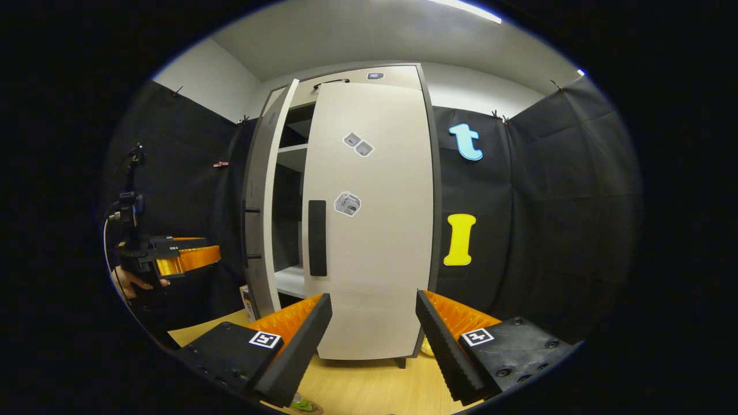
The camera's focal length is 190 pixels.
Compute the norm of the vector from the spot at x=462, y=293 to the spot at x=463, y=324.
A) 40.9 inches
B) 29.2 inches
A)

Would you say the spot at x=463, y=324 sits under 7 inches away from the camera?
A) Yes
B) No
A)

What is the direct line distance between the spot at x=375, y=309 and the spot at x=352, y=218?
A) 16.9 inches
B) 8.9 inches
B)

